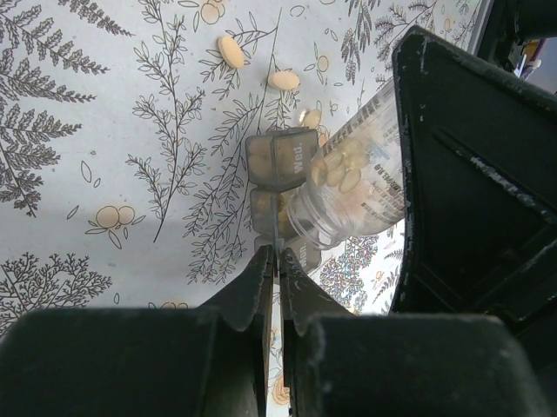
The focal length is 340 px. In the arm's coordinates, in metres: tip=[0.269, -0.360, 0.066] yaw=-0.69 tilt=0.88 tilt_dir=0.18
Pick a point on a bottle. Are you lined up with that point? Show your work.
Bottle: pixel (351, 195)
Going straight down, the gripper lands at: (218, 228)
Error right in the image ≈ 0.024 m
Error up in the image ≈ 0.028 m
Image right, in the arm's axes = (cos(yaw), sin(yaw)) = (cos(-0.69), sin(-0.69)) = (0.771, -0.637)
Image up, in the arm's axes = (-sin(yaw), cos(yaw)) = (0.637, 0.771)
Move = error right * image right + error up * image up = 0.024 * (0.771, -0.637) + 0.028 * (0.637, 0.771) = (0.036, 0.006) m
Goal = tip + move = (0.269, -0.360) + (0.036, 0.006) = (0.305, -0.354) m
Length of the move = sqrt(0.036^2 + 0.006^2) = 0.036 m
Lined up (within 0.02 m)? 0.036 >= 0.02, so no
